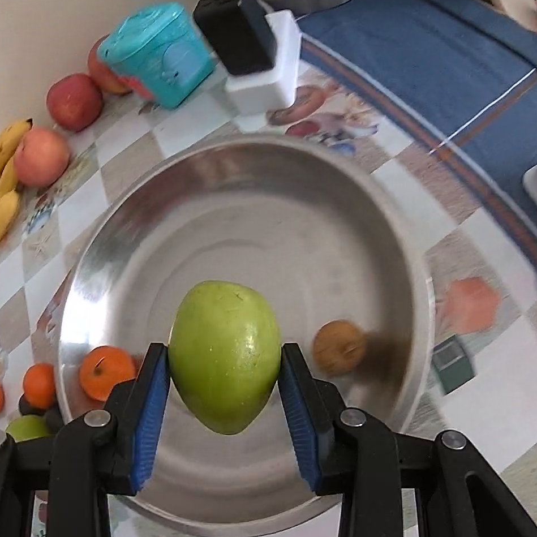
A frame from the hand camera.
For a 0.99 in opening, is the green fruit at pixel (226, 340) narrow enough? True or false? False
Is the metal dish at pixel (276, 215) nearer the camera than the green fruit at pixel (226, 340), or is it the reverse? The green fruit
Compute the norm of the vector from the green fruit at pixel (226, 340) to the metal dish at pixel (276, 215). Around 5.2 in
